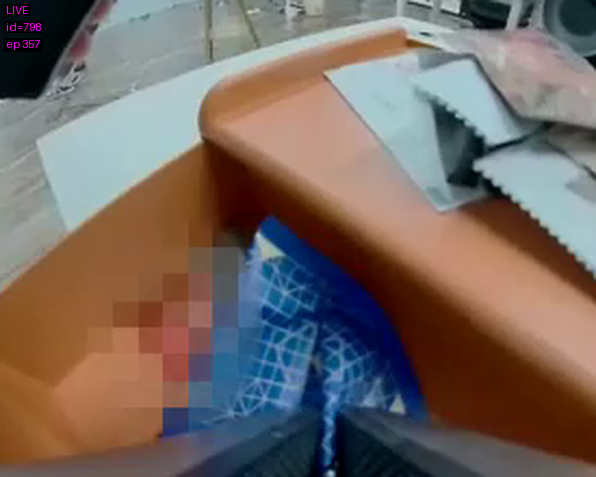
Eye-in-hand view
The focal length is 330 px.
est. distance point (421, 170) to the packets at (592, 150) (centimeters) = 5.0
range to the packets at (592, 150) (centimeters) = 6.8
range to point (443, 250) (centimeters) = 7.4
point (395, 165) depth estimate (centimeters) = 9.6
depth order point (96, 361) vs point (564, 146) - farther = point (96, 361)
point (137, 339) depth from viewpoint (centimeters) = 13.5
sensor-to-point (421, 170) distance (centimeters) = 9.2
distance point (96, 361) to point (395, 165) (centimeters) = 14.4
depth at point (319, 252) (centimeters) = 12.1
